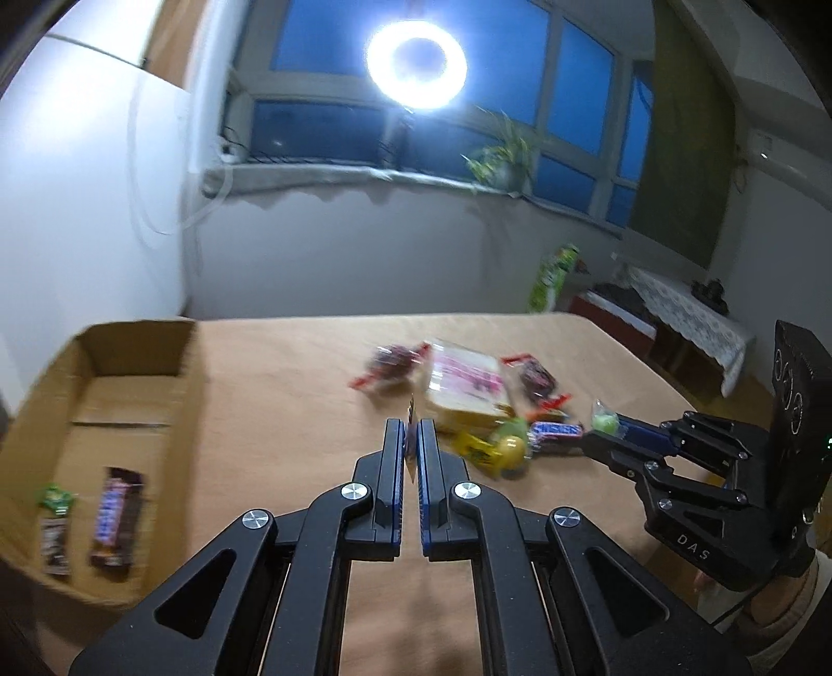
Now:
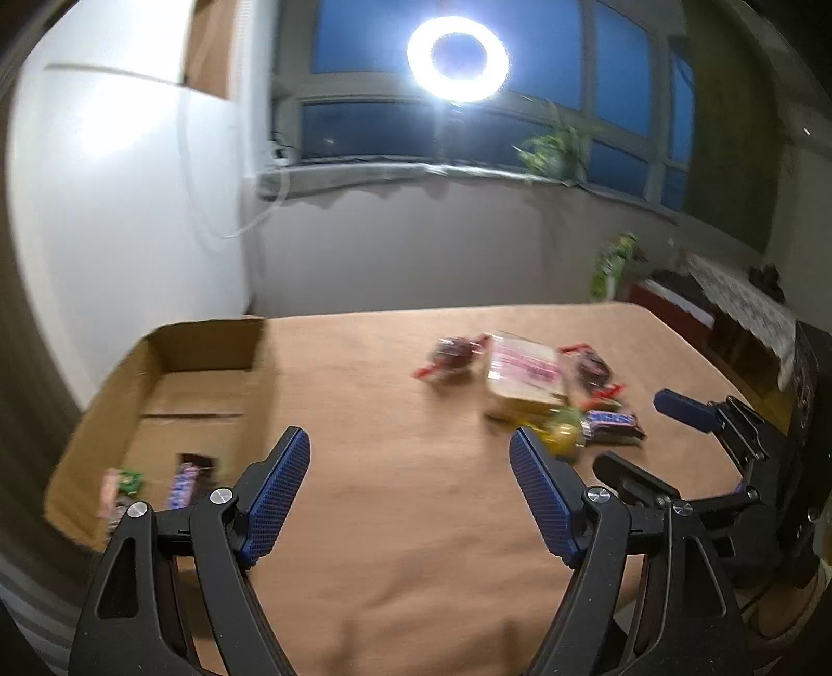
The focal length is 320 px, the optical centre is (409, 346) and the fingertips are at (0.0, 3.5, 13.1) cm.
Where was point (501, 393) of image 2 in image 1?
[442, 404]
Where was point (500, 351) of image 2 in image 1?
[441, 361]
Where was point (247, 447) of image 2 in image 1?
[174, 462]
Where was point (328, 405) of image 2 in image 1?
[259, 417]
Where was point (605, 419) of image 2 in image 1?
[551, 430]
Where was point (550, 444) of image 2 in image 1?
[496, 457]
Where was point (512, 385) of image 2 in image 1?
[454, 396]
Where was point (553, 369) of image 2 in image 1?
[496, 380]
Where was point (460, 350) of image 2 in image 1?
[398, 359]
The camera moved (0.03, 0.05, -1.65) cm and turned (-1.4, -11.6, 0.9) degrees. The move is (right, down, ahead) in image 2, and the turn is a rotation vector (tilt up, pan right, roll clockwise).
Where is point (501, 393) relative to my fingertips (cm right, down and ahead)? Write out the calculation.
Match in image 1: (442, 404)
Lens distortion: small
With the camera's turn undone = (442, 404) rotated by (1.4, 11.6, -0.9) degrees = (510, 397)
Shift in x = 510 - 501 = 9 px, too small to triangulate
Depth by eye ≈ 27.4 cm
Right of the camera ≈ 8.1 cm
Down from the camera ≈ 4.2 cm
Offset = (right, down, depth) - fingertips = (8.1, 4.2, 27.4) - (0.0, 3.5, 13.1) = (8.1, 0.7, 14.3) cm
Between the fingers? no
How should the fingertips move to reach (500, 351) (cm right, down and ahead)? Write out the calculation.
Match in image 1: (441, 361)
Lens distortion: small
With the camera's turn undone = (441, 361) rotated by (1.4, 11.6, -0.9) degrees = (509, 353)
Shift in x = 509 - 500 = 9 px, too small to triangulate
Depth by eye ≈ 31.2 cm
Right of the camera ≈ 9.1 cm
Down from the camera ≈ 0.6 cm
Offset = (right, down, depth) - fingertips = (9.1, 0.6, 31.2) - (0.0, 3.5, 13.1) = (9.1, -2.9, 18.1) cm
Between the fingers? no
